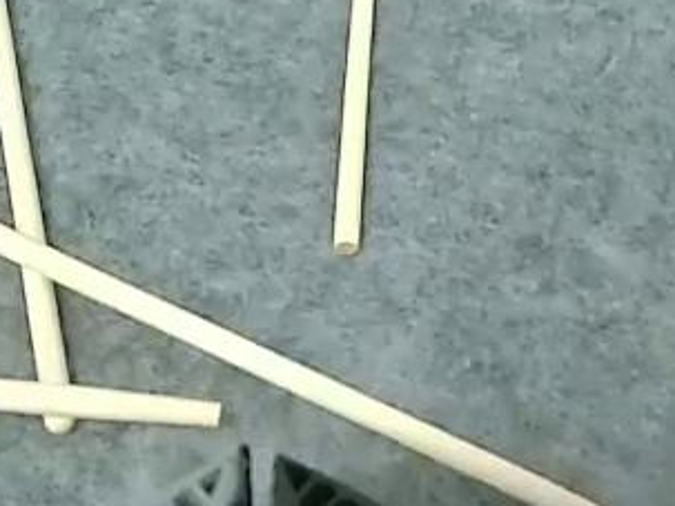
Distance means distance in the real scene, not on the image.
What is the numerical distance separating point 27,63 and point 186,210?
0.054 meters

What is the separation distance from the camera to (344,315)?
0.687ft

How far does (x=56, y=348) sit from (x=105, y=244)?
0.027 m

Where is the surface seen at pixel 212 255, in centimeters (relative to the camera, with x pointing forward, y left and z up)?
(21.4, 2.6, -0.1)

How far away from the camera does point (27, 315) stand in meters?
0.200

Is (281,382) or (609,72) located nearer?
(281,382)

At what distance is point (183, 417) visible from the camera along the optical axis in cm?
19.1

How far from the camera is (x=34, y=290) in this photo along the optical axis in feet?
0.662

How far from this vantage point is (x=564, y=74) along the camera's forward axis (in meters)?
0.257

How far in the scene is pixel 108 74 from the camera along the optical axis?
238 mm

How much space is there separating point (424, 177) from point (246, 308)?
0.055 metres

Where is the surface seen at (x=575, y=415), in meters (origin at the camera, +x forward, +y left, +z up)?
(0.204, -0.049, -0.033)

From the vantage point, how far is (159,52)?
243 mm

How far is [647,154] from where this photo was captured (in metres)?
0.246

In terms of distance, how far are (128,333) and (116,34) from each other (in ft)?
0.267

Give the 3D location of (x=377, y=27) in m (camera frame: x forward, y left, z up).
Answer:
(0.257, -0.010, 0.056)

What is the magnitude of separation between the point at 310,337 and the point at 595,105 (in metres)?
0.100

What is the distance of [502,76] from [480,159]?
2.8cm

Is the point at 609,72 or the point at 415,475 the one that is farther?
the point at 609,72

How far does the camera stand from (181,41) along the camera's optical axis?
0.246 metres
